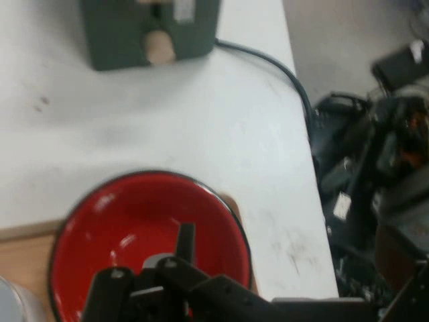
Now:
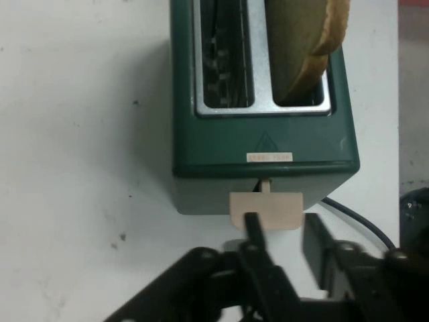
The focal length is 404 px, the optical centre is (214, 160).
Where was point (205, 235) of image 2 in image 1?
[125, 88]
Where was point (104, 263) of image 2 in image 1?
[30, 124]
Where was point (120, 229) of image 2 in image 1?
[40, 93]
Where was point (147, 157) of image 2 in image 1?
[56, 31]
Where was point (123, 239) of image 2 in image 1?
[46, 103]
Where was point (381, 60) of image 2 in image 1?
out of view
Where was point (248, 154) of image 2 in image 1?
out of view
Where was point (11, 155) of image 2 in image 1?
out of view
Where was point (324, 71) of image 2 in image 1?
out of view
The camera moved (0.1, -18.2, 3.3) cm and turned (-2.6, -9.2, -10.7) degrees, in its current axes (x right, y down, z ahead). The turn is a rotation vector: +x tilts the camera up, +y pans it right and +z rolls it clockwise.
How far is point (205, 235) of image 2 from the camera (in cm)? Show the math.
Match in image 1: (125, 88)
Lens distortion: small
With the camera's turn undone = (125, 88) rotated by (2.6, 9.2, 10.7) degrees = (207, 61)
Shift in y = 61 - 235 = -174 px
Pixels from centre = 61 - 160 = -99 px
Depth = (focal length × move down - pixels from centre × move ahead) / shift = (404 × (-18.2) - (-99) × 3.3) / (-174) = (-7352.8 - (-326.7)) / (-174) = -7026.1 / (-174) = 40.4 cm
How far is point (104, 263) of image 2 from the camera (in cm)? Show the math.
Match in image 1: (30, 124)
Lens distortion: small
With the camera's turn undone = (30, 124) rotated by (2.6, 9.2, 10.7) degrees = (113, 82)
Shift in y = 82 - 263 = -181 px
Pixels from centre = 82 - 160 = -78 px
Depth = (focal length × move down - pixels from centre × move ahead) / shift = (404 × (-18.2) - (-78) × 3.3) / (-181) = (-7352.8 - (-257.4)) / (-181) = -7095.4 / (-181) = 39.2 cm
